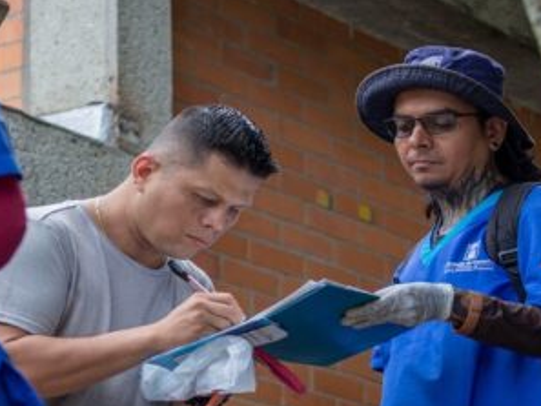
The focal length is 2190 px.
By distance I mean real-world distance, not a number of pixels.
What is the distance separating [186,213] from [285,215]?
2.82 m

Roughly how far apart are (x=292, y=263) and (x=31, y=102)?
3.64 ft

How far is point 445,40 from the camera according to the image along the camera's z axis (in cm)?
867

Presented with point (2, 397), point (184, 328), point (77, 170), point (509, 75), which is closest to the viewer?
point (2, 397)

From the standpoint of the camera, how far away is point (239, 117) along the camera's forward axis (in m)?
4.98

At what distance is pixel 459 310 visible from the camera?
474 centimetres

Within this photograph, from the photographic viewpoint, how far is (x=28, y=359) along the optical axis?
4457 millimetres

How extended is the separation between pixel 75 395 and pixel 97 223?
0.42 metres

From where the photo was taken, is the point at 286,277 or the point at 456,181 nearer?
the point at 456,181

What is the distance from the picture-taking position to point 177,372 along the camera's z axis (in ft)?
15.3

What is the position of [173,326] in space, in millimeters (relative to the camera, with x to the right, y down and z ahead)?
(-199, 255, 4510)

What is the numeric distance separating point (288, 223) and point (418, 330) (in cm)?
265

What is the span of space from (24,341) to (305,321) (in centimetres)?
59

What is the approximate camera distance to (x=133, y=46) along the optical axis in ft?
23.3

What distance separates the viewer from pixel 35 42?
7.24 meters

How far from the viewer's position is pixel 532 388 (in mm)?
4895

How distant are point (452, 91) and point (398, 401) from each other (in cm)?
74

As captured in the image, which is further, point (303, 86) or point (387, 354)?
point (303, 86)

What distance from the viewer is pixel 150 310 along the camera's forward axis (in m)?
4.91

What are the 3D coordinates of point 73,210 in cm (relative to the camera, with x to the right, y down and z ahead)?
(-44, 2, 488)

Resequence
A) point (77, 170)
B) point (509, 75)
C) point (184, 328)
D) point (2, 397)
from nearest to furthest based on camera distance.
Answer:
point (2, 397) < point (184, 328) < point (77, 170) < point (509, 75)

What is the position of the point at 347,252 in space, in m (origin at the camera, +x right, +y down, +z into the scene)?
(0.28, 0.18, 8.02)
